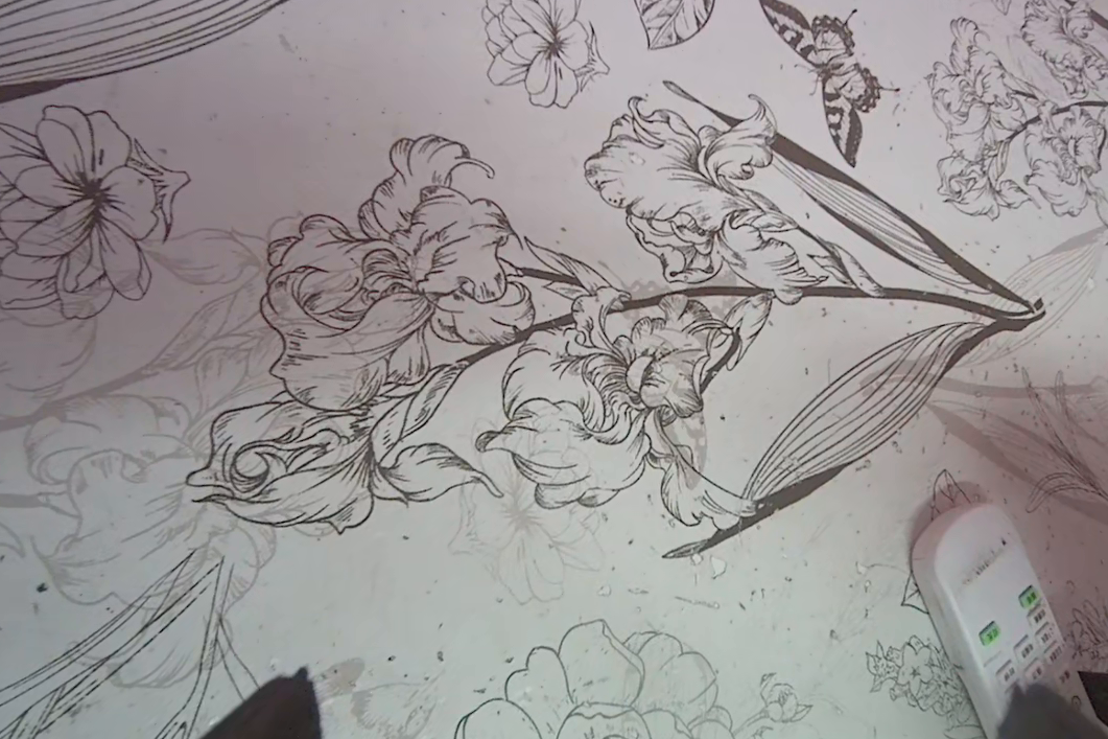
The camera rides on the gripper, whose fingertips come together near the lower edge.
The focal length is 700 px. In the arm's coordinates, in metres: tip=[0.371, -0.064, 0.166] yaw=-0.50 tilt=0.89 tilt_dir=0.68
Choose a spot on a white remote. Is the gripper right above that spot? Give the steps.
White remote: pixel (969, 557)
Spot straight below the gripper: (443, 648)
Gap right in the picture ≈ 0.221 m
Gap up in the picture ≈ 0.026 m
Picture right, in the arm's axes = (cos(yaw), sin(yaw)) = (cos(-0.50), sin(-0.50)) = (0.878, -0.479)
Picture up, in the arm's axes = (-sin(yaw), cos(yaw)) = (0.479, 0.878)
Move = gap right × picture right + gap up × picture up = 0.221 × (0.878, -0.479) + 0.026 × (0.479, 0.878) = (0.206, -0.083) m
Target = tip + move = (0.371, -0.064) + (0.206, -0.083) = (0.577, -0.147) m
Length of the move = √(0.206² + (-0.083)²) = 0.222 m
Lined up (within 0.02 m)? 0.222 ≥ 0.02, so no
